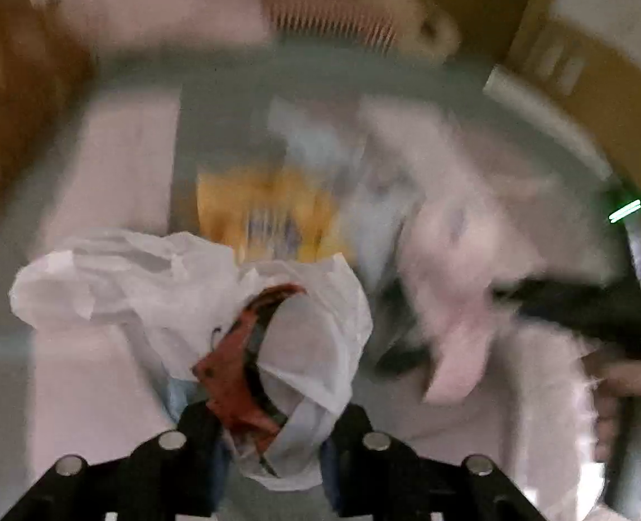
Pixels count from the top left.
**Question:** how much behind the red wrapper @ [239, 379] is the yellow snack packet @ [264, 212]
I need it in centimetres. Leave out the unit.
**Answer:** 14

**Question:** camera distance: the point at [459, 177] less than the point at [461, 300]?
**Answer:** No

**Question:** The yellow snack packet @ [264, 212] to the red wrapper @ [239, 379], how far (centimetres)? Leave out the unit.
**Answer:** 16

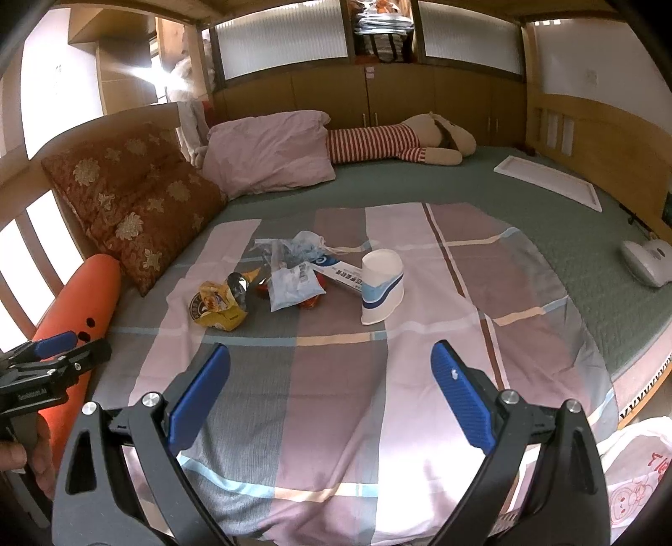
**Question:** how much behind the point at [451, 443] is the packet @ [294, 286]
I need it in centimetres. Leave out the unit.
**Answer:** 16

**Question:** camera distance: the yellow snack bag @ [219, 305] less than the box @ [340, 271]?
**Answer:** Yes

**Question:** The yellow snack bag @ [219, 305] to the packet @ [294, 286], how far (centimetres)? Leave out the unit.
**Answer:** 12

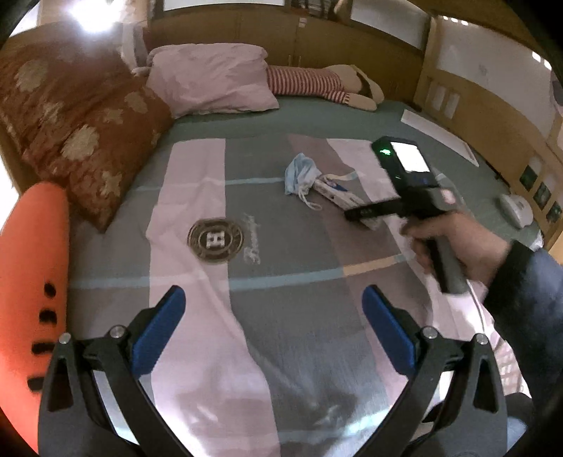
**Question:** how much behind the box @ [338, 197] is the striped soft toy @ [317, 83]
I need it in centimetres. Leave out the unit.
**Answer:** 46

**Question:** camera distance: the pink pillow @ [211, 81] less than the white sheet @ [440, 134]?
**Answer:** Yes

**Question:** The white sheet @ [440, 134] to the striped soft toy @ [317, 83], how far (centimetres)? Leave out the unit.
**Answer:** 76

